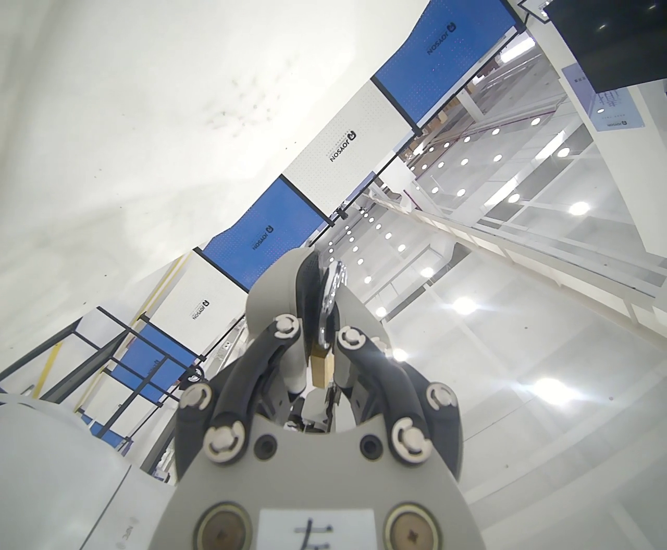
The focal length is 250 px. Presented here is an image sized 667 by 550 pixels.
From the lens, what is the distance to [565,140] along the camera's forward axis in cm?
796.7

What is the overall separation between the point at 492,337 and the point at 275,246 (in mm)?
7114

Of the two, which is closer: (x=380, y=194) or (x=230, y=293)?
(x=230, y=293)

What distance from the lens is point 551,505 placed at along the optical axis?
4399 mm

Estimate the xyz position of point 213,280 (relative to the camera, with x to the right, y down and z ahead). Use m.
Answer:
(-1.727, 0.067, 3.869)

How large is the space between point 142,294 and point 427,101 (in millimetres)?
4215

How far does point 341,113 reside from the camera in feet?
9.135

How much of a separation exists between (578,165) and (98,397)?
14.945 meters

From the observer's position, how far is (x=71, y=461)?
0.295 m

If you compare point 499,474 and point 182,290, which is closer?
point 182,290

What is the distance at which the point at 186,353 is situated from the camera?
14.354 ft

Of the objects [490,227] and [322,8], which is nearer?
[322,8]

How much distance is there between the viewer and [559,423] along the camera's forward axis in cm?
503.5

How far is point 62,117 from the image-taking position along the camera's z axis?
0.262ft

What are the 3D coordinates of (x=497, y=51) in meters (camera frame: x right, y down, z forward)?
(1.826, -2.377, 2.408)

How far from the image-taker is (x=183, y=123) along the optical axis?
0.142 metres

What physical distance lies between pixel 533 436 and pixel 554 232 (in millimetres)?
5831
